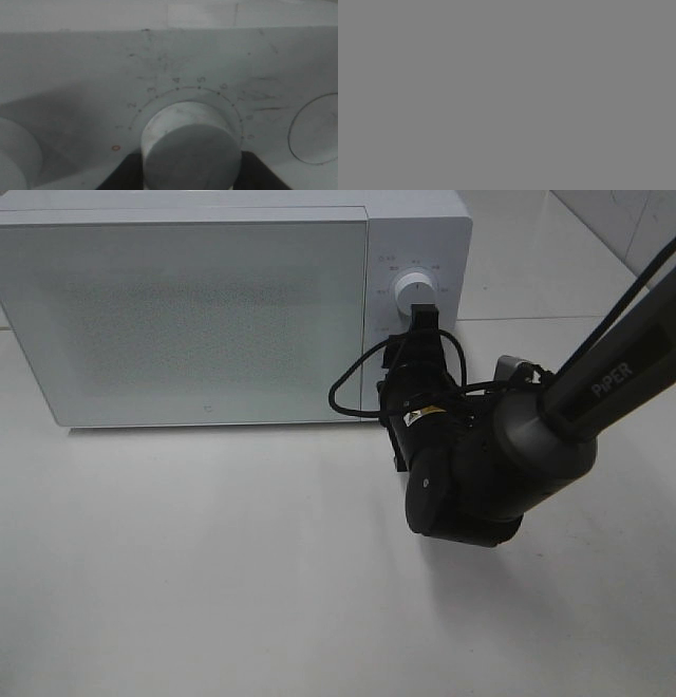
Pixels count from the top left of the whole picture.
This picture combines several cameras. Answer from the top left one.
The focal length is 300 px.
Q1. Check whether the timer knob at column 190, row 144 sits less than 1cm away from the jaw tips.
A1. no

